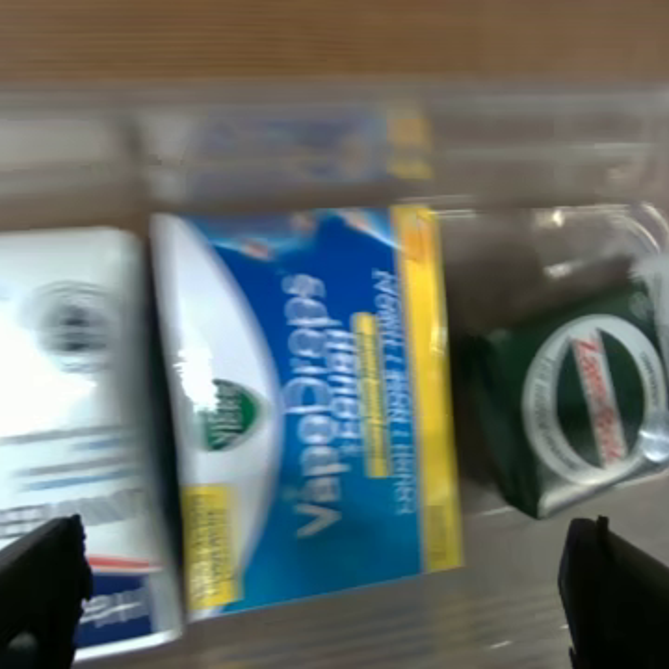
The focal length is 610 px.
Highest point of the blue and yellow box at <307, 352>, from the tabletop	3.4 centimeters.
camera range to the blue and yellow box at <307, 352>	16.9 centimeters.
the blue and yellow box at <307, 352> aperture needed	7.9 centimeters.
